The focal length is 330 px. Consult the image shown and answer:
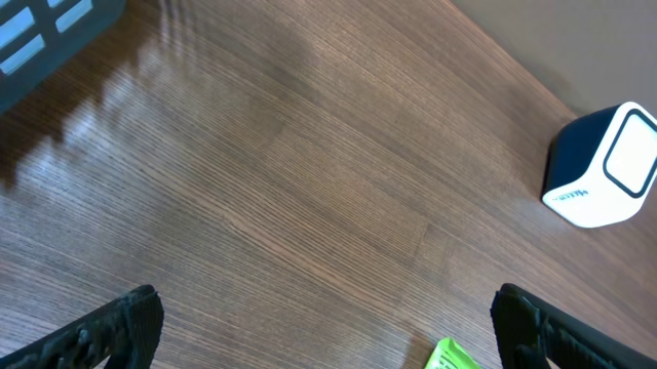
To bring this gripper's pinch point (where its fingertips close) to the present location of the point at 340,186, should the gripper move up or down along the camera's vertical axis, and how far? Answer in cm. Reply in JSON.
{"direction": "up", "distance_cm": 3.3}

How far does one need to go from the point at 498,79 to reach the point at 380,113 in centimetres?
19.8

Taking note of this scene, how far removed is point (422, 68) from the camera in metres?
0.370

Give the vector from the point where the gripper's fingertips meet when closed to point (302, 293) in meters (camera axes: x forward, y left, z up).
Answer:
(0.161, 0.020, -0.050)

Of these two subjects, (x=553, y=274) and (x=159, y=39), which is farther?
(x=553, y=274)

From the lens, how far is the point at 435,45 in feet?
1.274

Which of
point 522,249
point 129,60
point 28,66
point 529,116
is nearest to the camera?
point 28,66

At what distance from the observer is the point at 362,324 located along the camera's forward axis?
27.1 centimetres

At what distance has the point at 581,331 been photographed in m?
0.066

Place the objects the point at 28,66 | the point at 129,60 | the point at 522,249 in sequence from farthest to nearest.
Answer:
1. the point at 522,249
2. the point at 129,60
3. the point at 28,66

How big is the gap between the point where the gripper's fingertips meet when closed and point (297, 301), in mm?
169

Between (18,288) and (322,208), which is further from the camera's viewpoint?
(322,208)

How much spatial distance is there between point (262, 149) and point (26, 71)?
5.88 inches

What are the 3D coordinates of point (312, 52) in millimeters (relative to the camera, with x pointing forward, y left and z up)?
(315, 16, 126)

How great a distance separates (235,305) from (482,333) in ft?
0.773

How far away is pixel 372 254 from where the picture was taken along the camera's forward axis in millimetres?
289

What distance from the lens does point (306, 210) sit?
0.274m

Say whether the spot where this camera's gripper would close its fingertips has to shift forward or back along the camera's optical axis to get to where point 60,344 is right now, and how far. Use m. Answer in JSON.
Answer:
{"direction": "back", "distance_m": 0.033}

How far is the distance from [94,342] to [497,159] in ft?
1.324

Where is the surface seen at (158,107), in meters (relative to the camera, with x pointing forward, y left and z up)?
(0.247, 0.127, 0.059)

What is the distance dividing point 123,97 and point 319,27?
0.189 metres

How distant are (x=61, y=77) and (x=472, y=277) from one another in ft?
1.243

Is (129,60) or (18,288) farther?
(129,60)

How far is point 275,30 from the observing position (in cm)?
30.5

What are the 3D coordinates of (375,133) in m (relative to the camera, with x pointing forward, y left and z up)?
(0.321, -0.044, 0.050)

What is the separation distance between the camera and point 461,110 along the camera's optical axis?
379 millimetres

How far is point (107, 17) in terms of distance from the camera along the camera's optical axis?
234mm
